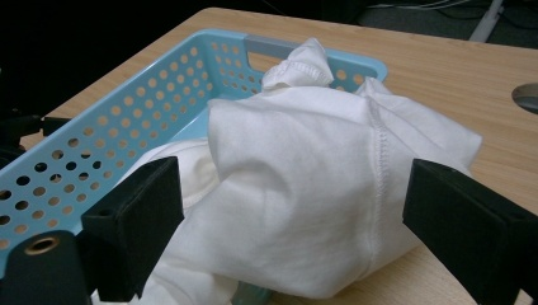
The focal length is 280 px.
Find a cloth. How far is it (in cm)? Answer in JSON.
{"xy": [292, 228], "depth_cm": 10.6}
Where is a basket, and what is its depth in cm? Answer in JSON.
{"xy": [150, 113], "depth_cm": 28.3}
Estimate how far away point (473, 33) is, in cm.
129.5
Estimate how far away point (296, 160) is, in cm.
11.0
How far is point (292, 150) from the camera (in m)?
0.112
